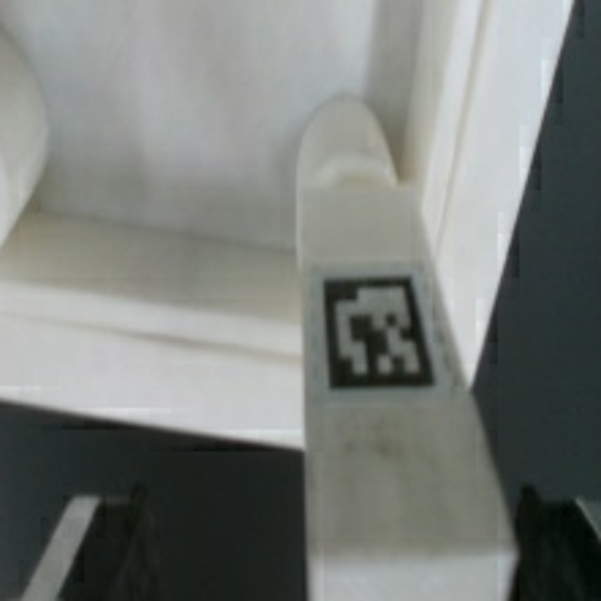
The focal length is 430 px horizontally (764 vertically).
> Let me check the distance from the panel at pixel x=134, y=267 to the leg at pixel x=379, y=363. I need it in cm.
9.3
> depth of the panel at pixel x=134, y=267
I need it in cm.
14.3
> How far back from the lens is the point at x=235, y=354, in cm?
14.0
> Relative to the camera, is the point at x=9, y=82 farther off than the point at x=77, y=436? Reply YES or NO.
NO
